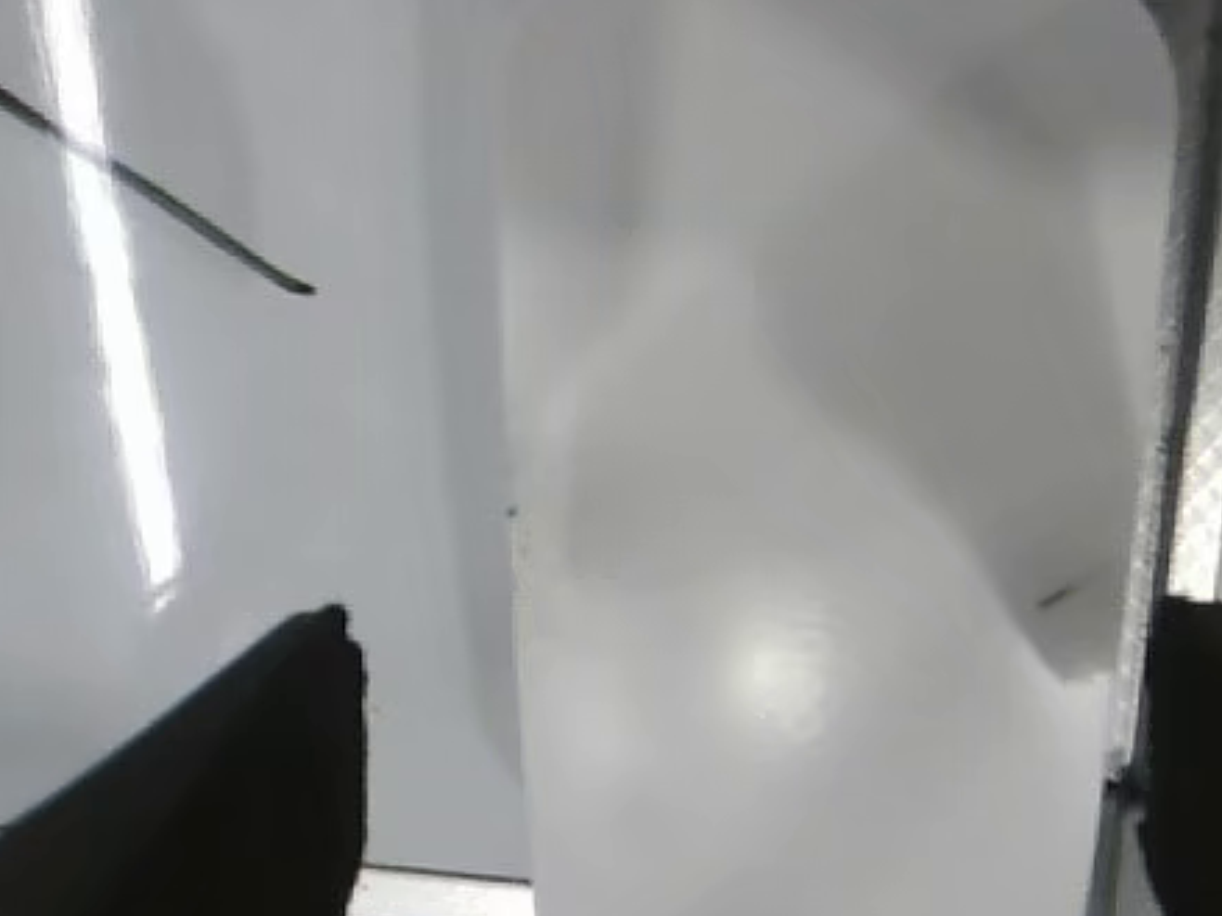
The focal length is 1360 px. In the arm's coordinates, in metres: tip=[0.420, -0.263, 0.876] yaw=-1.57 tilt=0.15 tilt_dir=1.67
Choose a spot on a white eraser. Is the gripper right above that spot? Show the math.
White eraser: pixel (825, 488)
Going straight down, the gripper lands at: (769, 592)
Offset right in the picture: about 0.005 m
Offset up in the picture: about 0.011 m
Picture right, in the arm's axes = (cos(yaw), sin(yaw)) = (cos(-1.57), sin(-1.57)) = (0.001, -1.000)
Picture up, in the arm's axes = (-sin(yaw), cos(yaw)) = (1.000, 0.001)
Move = offset right * picture right + offset up * picture up = 0.005 * (0.001, -1.000) + 0.011 * (1.000, 0.001) = (0.011, -0.005) m
New position = tip + move = (0.420, -0.263) + (0.011, -0.005) = (0.431, -0.268) m
Length of the move = sqrt(0.011^2 + (-0.005)^2) = 0.012 m
Lined up (within 0.02 m)? 0.012 < 0.02, so yes
